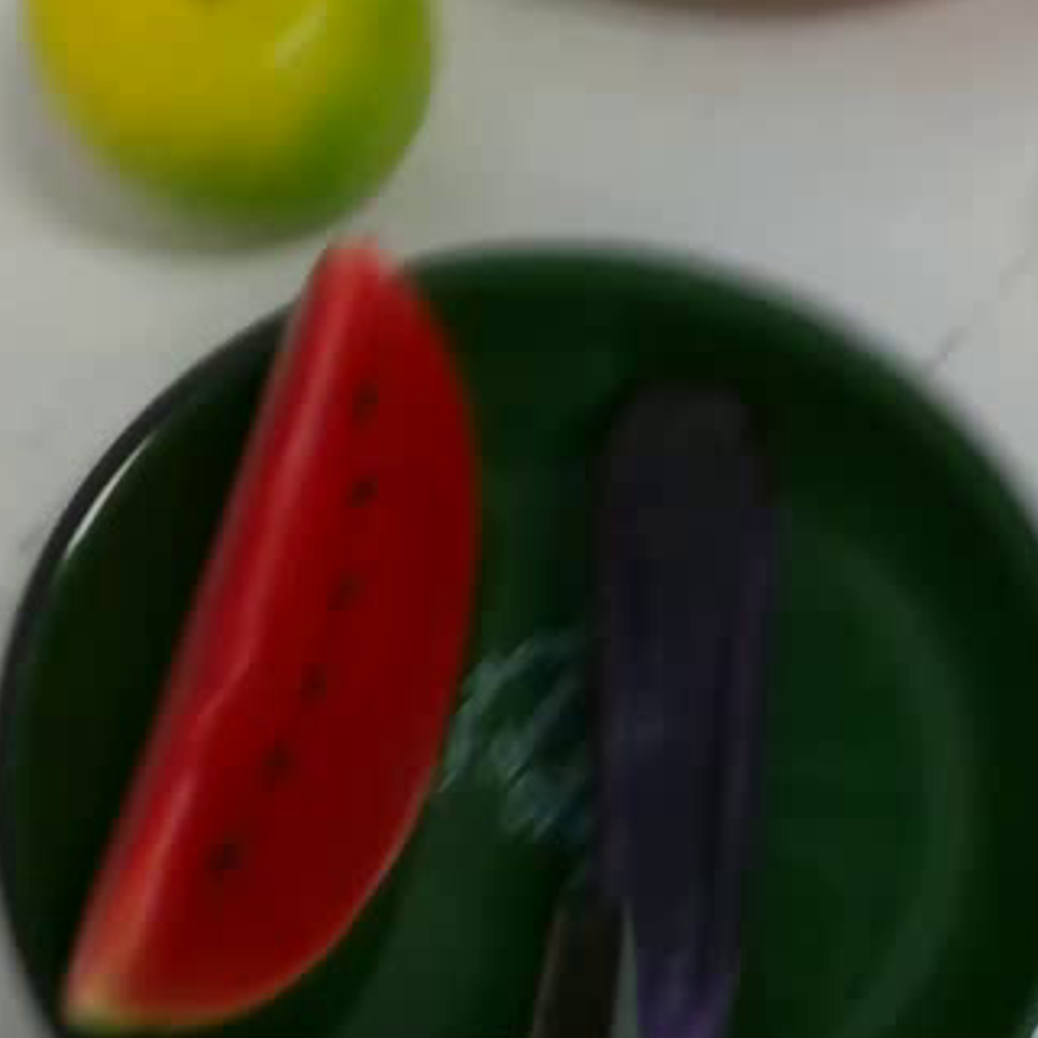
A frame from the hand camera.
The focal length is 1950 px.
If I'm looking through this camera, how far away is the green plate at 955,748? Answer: Depth: 40.3 cm.
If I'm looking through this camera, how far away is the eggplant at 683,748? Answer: Depth: 37.9 cm.
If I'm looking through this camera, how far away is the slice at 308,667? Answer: Depth: 34.5 cm.
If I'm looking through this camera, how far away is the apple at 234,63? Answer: Depth: 37.3 cm.
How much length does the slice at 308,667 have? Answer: Looks like 13.7 cm.
